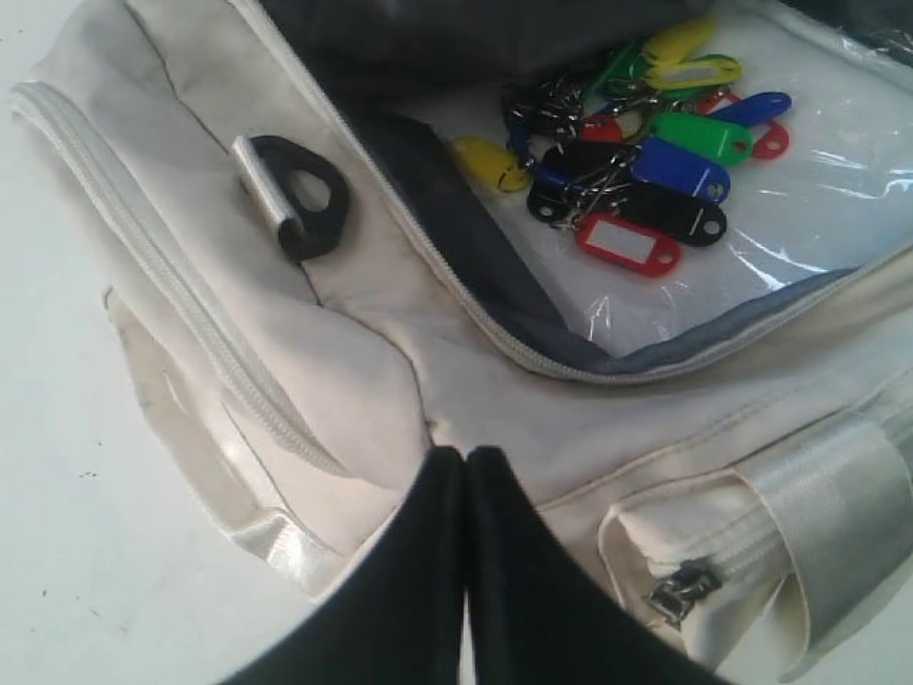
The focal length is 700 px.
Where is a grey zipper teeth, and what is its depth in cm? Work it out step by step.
Position in the image: (93, 163)
Opposite edges: (27, 83), (320, 468)
Span in the image = √((320 − 27)² + (468 − 83)²) = 484 px
Actual span ≈ 15.1 cm
Distance from the camera = focal length × actual span ÷ span in the image = 700 × 15.1 ÷ 484 = 21.8 cm
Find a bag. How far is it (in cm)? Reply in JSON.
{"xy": [718, 464], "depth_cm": 17.7}
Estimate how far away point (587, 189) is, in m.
0.320
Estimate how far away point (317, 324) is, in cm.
18.7
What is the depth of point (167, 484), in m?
0.342
